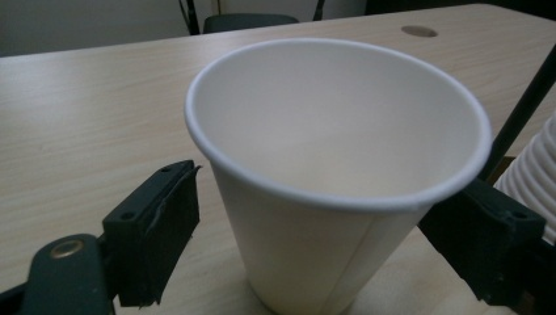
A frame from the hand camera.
- I'd like to know which is nearer the camera: point x=508, y=109 or point x=16, y=167.
= point x=16, y=167
- How far from the camera would you say point x=178, y=114 is in cm? No need to be exact.
= 23
- At what distance from the camera does point x=131, y=166 appear in cm? No need to be exact.
= 18
- Which object, point x=15, y=131 or point x=76, y=181, has more distance to the camera?
= point x=15, y=131
